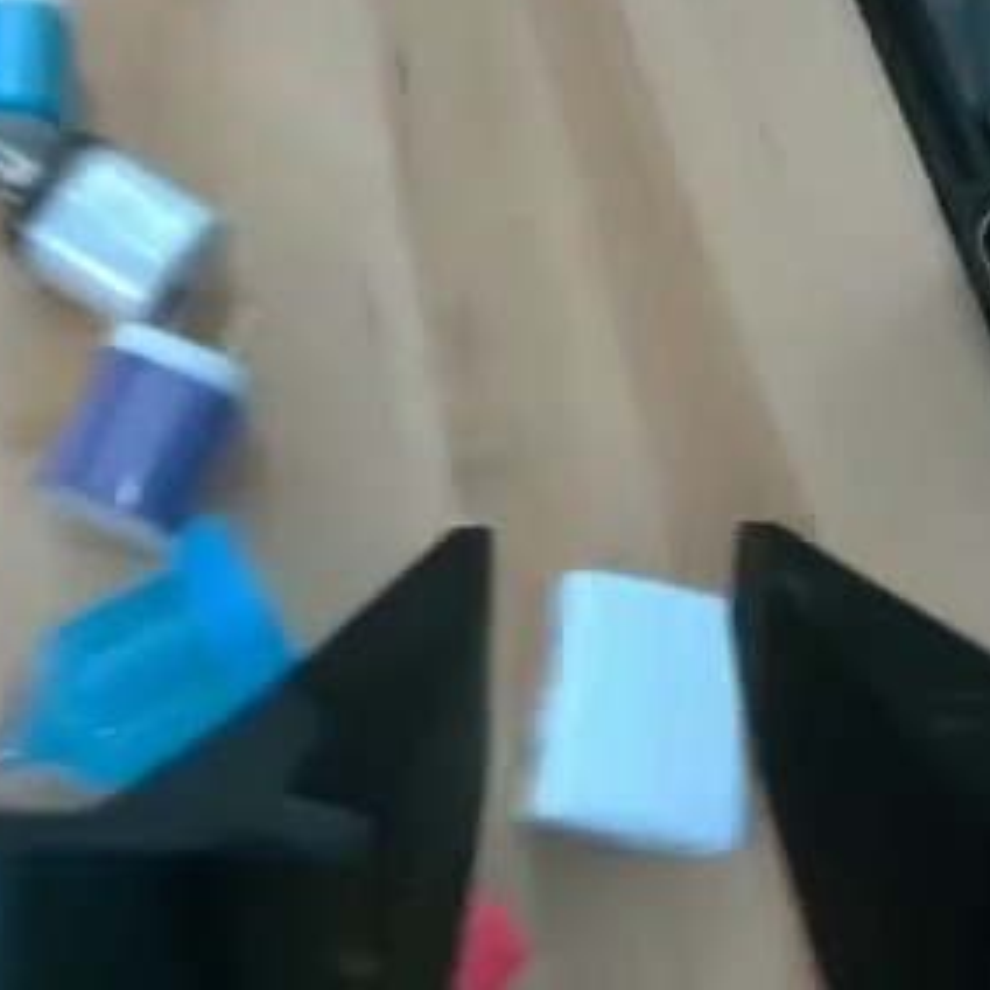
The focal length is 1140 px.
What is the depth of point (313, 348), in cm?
25.2
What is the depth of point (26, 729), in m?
0.19
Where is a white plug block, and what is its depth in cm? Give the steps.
Pixel: (638, 718)
Opposite edges: (626, 846), (669, 584)
Size in the image = sqrt((669 - 626)^2 + (846 - 584)^2) = 266 px
Real size ≈ 4.7 cm
Depth = focal length * real size / size in the image = 1140 * 4.7 / 266 = 20.1 cm
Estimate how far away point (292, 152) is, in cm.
27.3
